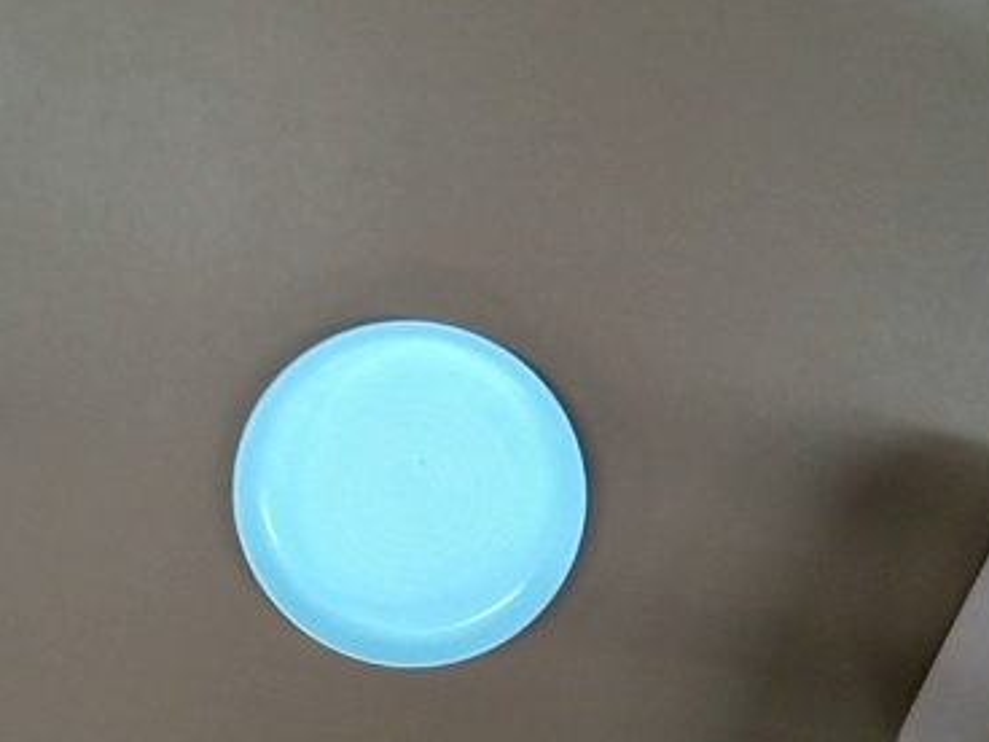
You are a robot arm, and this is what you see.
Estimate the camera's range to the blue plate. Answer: 564 mm.
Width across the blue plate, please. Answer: 188 mm.
